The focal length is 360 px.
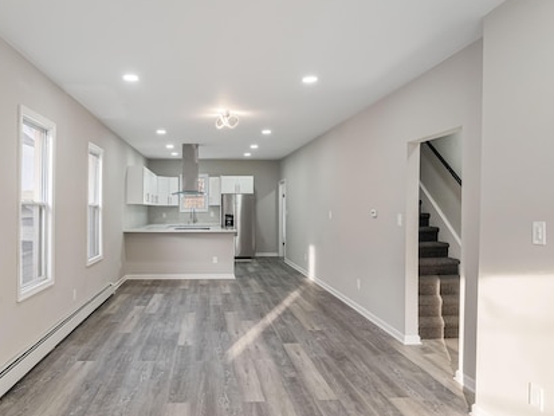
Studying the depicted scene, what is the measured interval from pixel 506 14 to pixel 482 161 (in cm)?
87

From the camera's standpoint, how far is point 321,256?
6.48m

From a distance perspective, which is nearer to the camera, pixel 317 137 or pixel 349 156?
pixel 349 156

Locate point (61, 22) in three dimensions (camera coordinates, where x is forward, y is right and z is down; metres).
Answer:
(2.20, -1.44, -1.24)

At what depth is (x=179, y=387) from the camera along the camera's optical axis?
263 centimetres

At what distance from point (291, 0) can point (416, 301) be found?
9.98ft

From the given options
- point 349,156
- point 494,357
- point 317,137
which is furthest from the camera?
point 317,137

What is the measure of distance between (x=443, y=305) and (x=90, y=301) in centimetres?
408

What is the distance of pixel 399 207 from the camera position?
157 inches

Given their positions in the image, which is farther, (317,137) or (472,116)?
(317,137)

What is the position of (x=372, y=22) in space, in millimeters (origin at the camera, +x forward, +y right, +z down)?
(2542, 600, -1231)

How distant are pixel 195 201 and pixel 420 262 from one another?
5229mm

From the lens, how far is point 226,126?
5.18 metres

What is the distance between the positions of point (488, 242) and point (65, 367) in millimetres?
3294

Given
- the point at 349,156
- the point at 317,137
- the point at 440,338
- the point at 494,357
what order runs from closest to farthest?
the point at 494,357 < the point at 440,338 < the point at 349,156 < the point at 317,137

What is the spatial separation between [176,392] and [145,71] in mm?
2674

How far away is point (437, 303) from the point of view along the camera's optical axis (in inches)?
168

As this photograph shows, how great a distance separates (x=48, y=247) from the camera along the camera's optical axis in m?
3.22

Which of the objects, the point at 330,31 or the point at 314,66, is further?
the point at 314,66

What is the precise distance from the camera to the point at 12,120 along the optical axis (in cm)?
252

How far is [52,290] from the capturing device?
3.27 meters

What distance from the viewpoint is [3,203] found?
2.38 m

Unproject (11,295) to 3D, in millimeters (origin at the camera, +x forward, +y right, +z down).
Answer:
(2504, -2055, 681)
